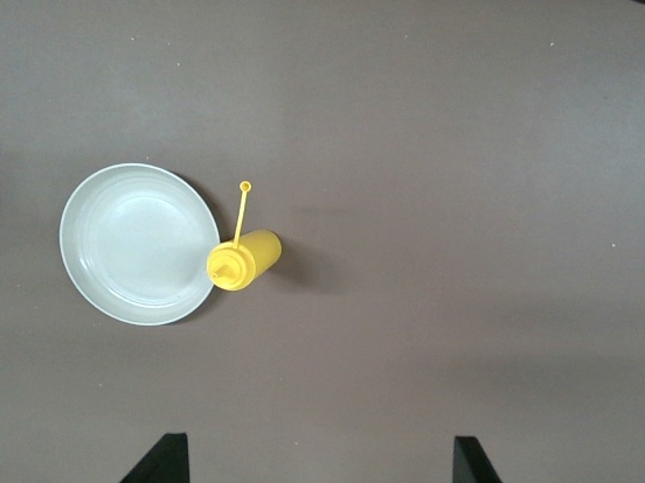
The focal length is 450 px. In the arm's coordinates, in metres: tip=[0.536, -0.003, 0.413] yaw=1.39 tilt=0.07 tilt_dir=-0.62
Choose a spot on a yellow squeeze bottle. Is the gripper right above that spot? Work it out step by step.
Yellow squeeze bottle: pixel (241, 259)
Where the gripper would land: (351, 271)
Gap right in the picture: about -0.097 m
Gap up in the picture: about 0.036 m
Picture right, in the arm's axes = (cos(yaw), sin(yaw)) = (cos(1.39), sin(1.39)) = (0.180, 0.984)
Picture up, in the arm's axes = (-sin(yaw), cos(yaw)) = (-0.984, 0.180)
Move = gap right * picture right + gap up * picture up = -0.097 * (0.180, 0.984) + 0.036 * (-0.984, 0.180) = (-0.053, -0.089) m
Goal = tip + move = (0.536, -0.003) + (-0.053, -0.089) = (0.483, -0.092) m
Length of the move = sqrt((-0.053)^2 + (-0.089)^2) = 0.104 m
Lined up (within 0.02 m)? 0.104 >= 0.02, so no
